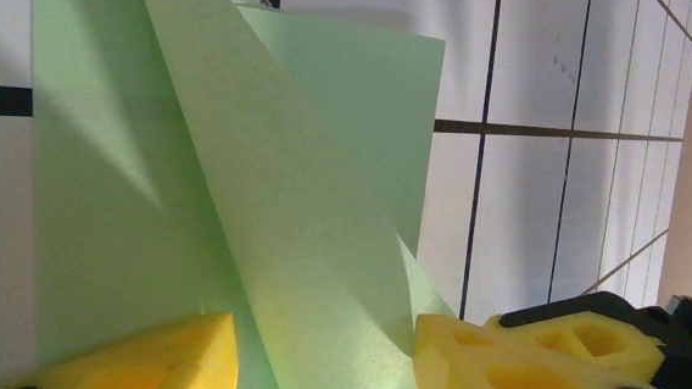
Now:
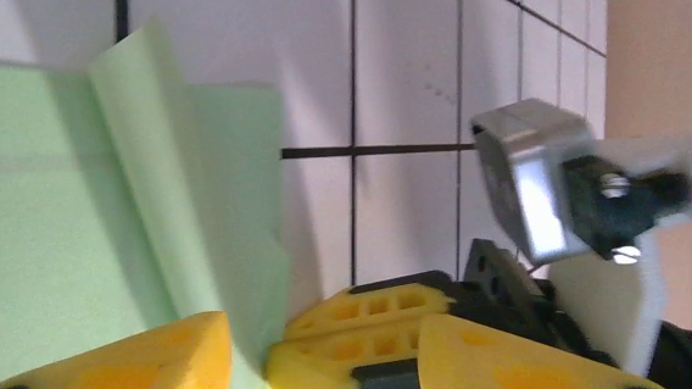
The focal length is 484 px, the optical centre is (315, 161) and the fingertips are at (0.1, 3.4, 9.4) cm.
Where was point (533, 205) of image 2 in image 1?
out of view
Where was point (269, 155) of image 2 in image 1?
[424, 122]
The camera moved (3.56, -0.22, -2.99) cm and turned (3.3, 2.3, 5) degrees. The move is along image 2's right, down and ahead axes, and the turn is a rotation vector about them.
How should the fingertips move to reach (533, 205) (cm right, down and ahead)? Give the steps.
Same point in image 1: out of view, so can't triangulate
Estimated depth ≈ 13.2 cm
Right of the camera = (x − centre x) × depth / focal length = (533 − 315) × 13.2 / 484 = 5.9 cm
Down from the camera = (y − centre y) × depth / focal length = (205 − 161) × 13.2 / 484 = 1.2 cm
From the fingertips = (right, down, depth) − fingertips = (5.9, 1.2, 13.2) − (0.1, 3.4, 9.4) = (5.8, -2.2, 3.8) cm
Between the fingers? no
